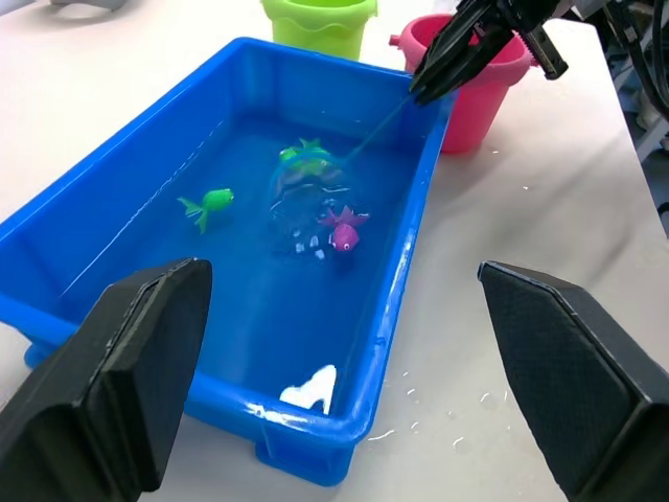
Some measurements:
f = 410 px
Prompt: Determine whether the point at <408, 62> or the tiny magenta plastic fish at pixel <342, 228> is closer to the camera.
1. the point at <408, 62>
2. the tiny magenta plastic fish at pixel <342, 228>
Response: 2.

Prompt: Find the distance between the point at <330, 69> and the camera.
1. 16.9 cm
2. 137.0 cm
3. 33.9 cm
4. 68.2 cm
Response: 3.

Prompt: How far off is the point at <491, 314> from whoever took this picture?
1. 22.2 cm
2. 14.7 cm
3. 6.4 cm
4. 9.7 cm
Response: 4.

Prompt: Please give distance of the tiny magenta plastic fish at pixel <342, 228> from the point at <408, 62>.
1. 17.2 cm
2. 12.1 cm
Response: 1.

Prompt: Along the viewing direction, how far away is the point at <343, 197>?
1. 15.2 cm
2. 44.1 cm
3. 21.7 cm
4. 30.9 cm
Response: 4.

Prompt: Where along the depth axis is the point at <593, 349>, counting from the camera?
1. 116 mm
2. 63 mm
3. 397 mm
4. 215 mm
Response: 2.

